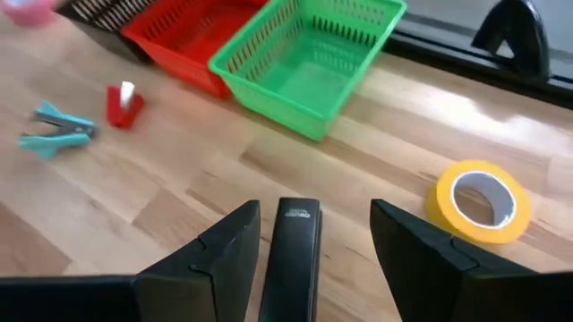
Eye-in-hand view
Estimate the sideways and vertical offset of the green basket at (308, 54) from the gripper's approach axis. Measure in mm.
Move 7 mm right and 54 mm up.
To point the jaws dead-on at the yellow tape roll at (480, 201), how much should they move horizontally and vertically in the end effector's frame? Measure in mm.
It's 134 mm right and 51 mm down.
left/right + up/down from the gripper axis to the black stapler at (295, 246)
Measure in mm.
It's 8 mm left and 57 mm down.
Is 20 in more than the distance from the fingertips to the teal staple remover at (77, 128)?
Yes
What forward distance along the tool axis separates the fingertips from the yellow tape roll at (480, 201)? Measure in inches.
Close to 4.0 in.
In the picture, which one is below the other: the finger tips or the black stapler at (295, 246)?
In the picture, the black stapler at (295, 246) is below the finger tips.
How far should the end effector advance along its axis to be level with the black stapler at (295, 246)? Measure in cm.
About 5.4 cm along the axis.
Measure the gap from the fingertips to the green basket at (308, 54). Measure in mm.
Something like 243 mm.
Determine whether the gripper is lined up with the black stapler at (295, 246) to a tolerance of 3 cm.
No
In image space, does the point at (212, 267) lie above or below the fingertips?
In the 2D image, the point at (212, 267) is below the fingertips.
